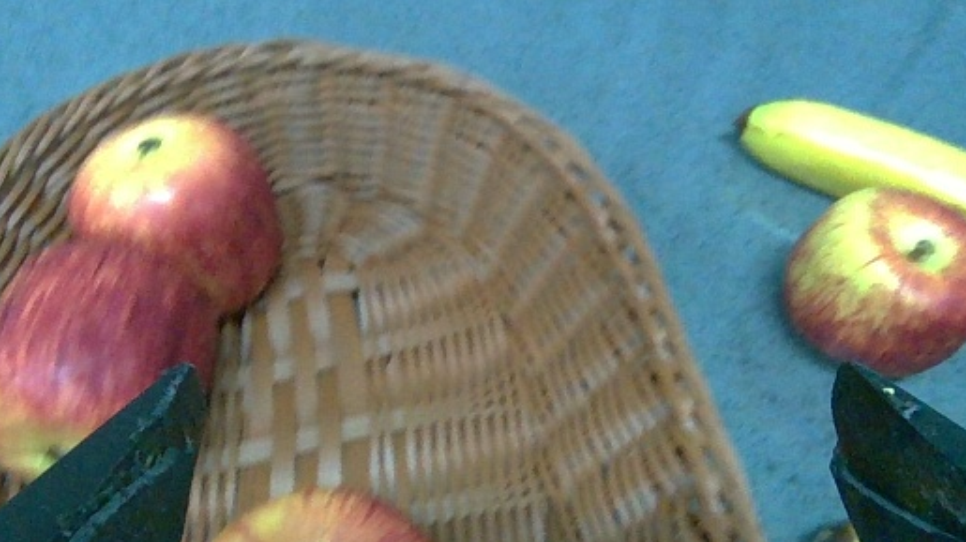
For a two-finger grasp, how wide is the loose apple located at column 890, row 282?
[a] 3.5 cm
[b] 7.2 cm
[b]
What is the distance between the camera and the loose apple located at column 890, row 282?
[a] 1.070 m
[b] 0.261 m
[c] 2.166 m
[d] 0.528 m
[b]
